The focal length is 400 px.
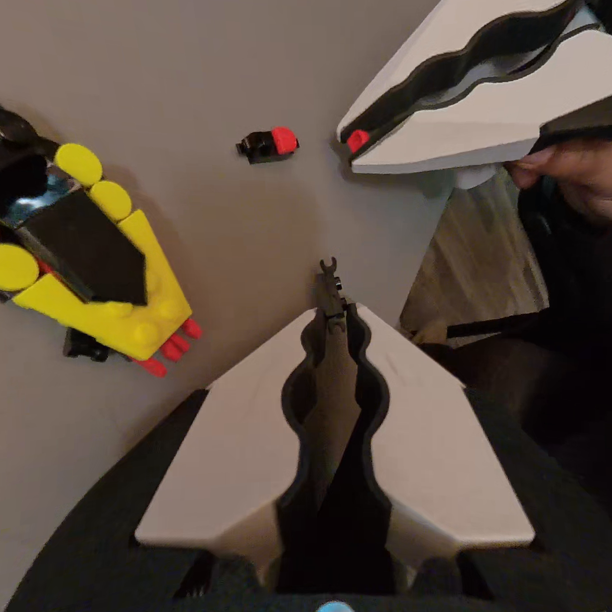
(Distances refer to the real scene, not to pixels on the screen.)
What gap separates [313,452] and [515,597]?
9.9 cm

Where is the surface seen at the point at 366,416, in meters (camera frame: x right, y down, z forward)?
(0.028, 0.050, 0.167)

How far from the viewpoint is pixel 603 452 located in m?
0.171

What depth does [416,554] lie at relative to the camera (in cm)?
6.3

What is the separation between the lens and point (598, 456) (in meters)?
0.170

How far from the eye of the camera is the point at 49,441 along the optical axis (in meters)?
0.092

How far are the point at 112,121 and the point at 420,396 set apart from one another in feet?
0.347

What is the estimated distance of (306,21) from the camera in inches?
7.11

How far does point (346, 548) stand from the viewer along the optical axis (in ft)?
0.445

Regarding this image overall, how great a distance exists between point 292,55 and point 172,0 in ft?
0.161

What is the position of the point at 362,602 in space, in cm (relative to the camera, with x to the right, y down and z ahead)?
(0.8, 3.9, 4.7)

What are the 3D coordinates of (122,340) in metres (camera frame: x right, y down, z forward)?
(-0.038, 0.008, 0.088)

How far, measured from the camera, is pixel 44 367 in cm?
9.5

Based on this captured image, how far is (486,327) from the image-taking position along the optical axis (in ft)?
2.421

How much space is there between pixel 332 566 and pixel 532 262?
3.021 meters

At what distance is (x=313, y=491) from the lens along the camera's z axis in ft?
0.457
